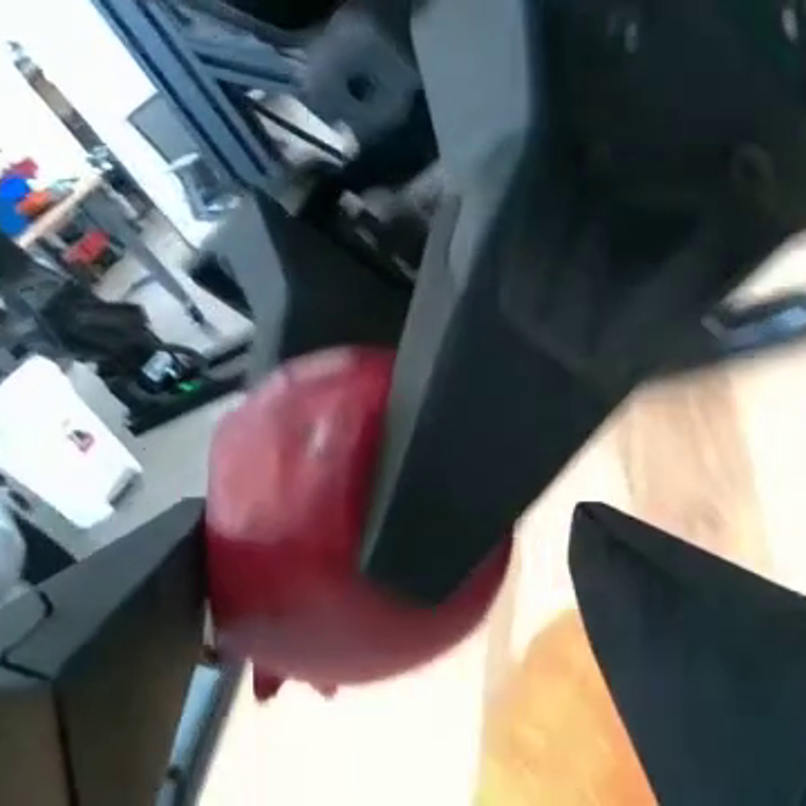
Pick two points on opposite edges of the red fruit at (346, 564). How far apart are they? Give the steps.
Physical size ≈ 4.2 cm
Edge pixels: (244, 403), (412, 667)
Size in pixels = √((412 − 244)² + (667 − 403)²) = 313 px
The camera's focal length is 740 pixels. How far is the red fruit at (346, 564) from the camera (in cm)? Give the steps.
Distance from the camera = focal length × physical size / size in pixels = 740 × 4.2 / 313 = 9.9 cm
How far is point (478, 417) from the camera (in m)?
0.091
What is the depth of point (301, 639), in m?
0.094
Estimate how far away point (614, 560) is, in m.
0.093
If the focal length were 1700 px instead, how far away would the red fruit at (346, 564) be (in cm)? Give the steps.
Distance from the camera = focal length × physical size / size in pixels = 1700 × 4.2 / 313 = 22.8 cm
